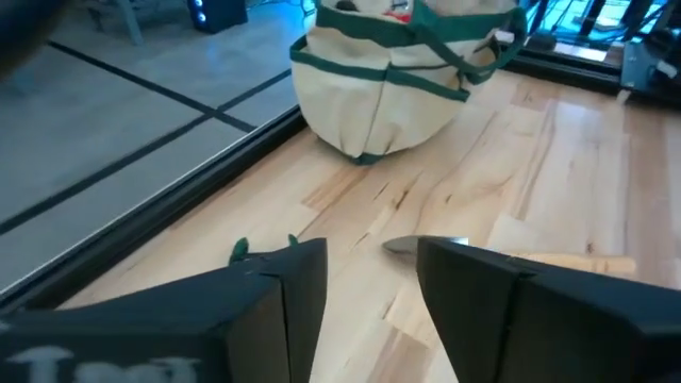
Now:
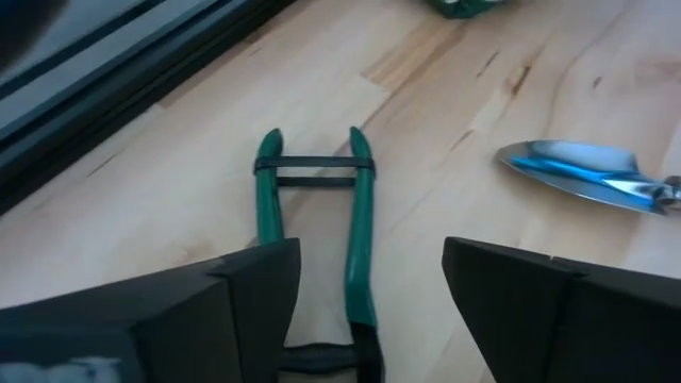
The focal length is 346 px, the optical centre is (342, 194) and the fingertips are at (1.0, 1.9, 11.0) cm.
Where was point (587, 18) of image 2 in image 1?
[444, 160]
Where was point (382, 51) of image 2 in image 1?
[314, 187]
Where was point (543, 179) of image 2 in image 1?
[411, 259]
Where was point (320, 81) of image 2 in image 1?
[274, 208]
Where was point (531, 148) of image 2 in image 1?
[402, 241]
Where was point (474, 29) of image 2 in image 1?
[373, 171]
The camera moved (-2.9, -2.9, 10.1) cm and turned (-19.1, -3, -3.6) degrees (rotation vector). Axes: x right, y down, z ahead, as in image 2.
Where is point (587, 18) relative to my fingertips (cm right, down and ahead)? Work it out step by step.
Match in image 1: (444, 160)
Lens distortion: small
Corrected for the turn = (444, 160) rotated by (19.1, 3, 3.6) degrees = (481, 41)
Disparity in x = 481 - 587 = -106 px
Pixels from centre = 481 - 342 = 139 px
Depth = (focal length * move right - pixels from centre * move ahead) / disparity = (346 * (-2.9) - 139 * 10.1) / (-106) = (-1003.4 - 1403.9) / (-106) = -2407.3 / (-106) = 22.7 cm
Right of the camera: about 16.4 cm
Down from the camera: about -11.8 cm
From the fingertips = (right, down, depth) - fingertips = (16.4, -11.8, 22.7) - (1.0, 1.9, 11.0) = (15.4, -13.7, 11.7) cm
Between the fingers? no
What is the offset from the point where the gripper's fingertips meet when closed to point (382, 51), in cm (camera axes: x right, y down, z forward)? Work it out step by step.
Match in image 1: (314, 187)
Lens distortion: small
Corrected for the turn = (314, 187) rotated by (19.1, 3, 3.6) degrees = (335, 65)
Disparity in x = 335 - 382 = -47 px
Pixels from centre = 335 - 342 = -7 px
Depth = (focal length * move right - pixels from centre * move ahead) / disparity = (346 * (-2.9) - (-7) * 10.1) / (-47) = (-1003.4 - (-70.7)) / (-47) = -932.7 / (-47) = 19.8 cm
Right of the camera = (x - centre x) * depth / focal length = (382 - 342) * 19.8 / 346 = 2.3 cm
Down from the camera = (y - centre y) * depth / focal length = (51 - 194) * 19.8 / 346 = -8.2 cm
From the fingertips = (right, down, depth) - fingertips = (2.3, -8.2, 19.8) - (1.0, 1.9, 11.0) = (1.3, -10.1, 8.8) cm
Between the fingers? no
